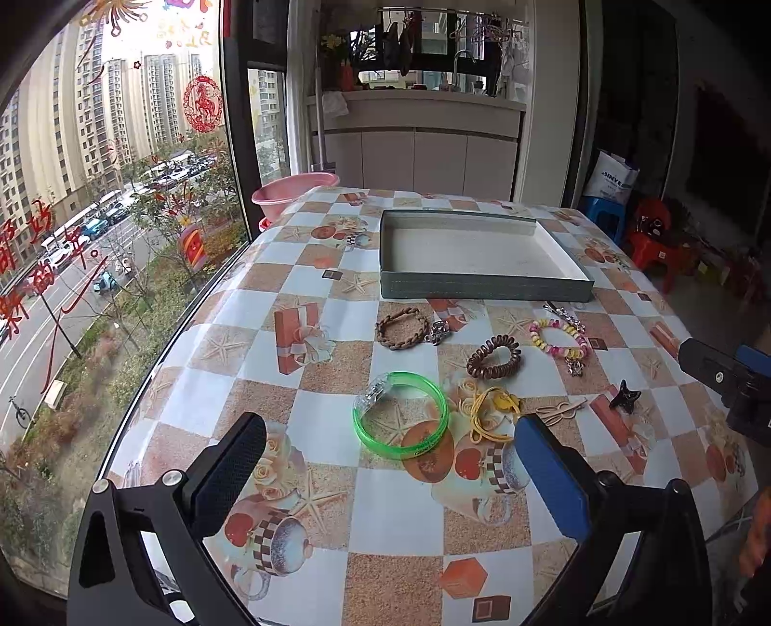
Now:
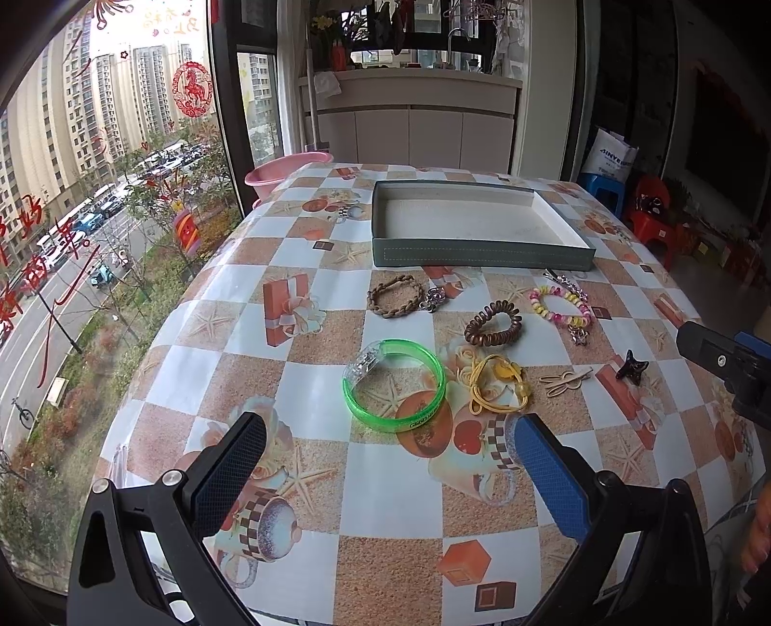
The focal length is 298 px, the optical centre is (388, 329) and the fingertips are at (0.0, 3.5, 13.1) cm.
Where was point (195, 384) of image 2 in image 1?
[209, 408]
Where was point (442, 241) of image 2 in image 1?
[446, 275]
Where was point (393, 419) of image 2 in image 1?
[399, 447]
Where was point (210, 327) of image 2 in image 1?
[223, 352]
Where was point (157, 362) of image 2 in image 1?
[170, 383]
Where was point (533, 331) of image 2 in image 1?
[531, 363]
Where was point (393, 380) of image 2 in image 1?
[400, 410]
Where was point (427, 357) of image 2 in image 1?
[431, 389]
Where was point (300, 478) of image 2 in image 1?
[312, 500]
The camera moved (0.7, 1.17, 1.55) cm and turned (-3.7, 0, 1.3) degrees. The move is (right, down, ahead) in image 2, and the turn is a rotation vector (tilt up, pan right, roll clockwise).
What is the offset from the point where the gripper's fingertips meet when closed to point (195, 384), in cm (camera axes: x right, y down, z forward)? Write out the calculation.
Match in image 1: (209, 408)
Lens distortion: too large to triangulate
Depth by eye ≈ 21.2 cm
Right of the camera ≈ -16.5 cm
Down from the camera ≈ 4.7 cm
From the fingertips = (right, down, depth) − fingertips = (-16.5, 4.7, 21.2) − (0.0, 3.5, 13.1) = (-16.5, 1.2, 8.1) cm
Between the fingers? no
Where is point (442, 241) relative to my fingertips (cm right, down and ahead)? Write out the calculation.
Match in image 1: (446, 275)
Lens distortion: too large to triangulate
Depth by eye ≈ 30.7 cm
Right of the camera ≈ 5.7 cm
Down from the camera ≈ -9.5 cm
From the fingertips = (right, down, depth) − fingertips = (5.7, -9.5, 30.7) − (0.0, 3.5, 13.1) = (5.7, -13.0, 17.6) cm
Between the fingers? no
